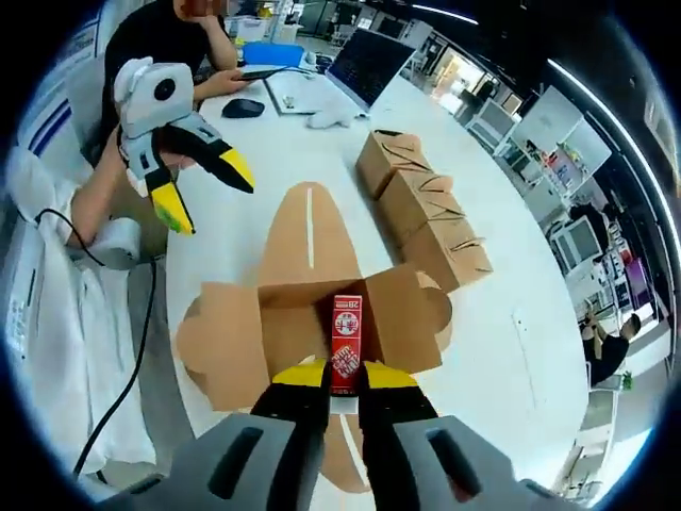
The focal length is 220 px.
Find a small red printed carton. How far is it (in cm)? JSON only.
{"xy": [346, 338], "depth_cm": 11.3}
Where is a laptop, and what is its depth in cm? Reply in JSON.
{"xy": [351, 79], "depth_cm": 54.7}
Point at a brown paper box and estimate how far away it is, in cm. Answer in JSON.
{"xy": [445, 249], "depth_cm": 26.6}
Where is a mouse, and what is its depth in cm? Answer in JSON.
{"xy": [239, 109], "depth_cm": 38.2}
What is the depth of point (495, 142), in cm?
186.7
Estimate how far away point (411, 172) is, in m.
0.321
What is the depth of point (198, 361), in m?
0.116
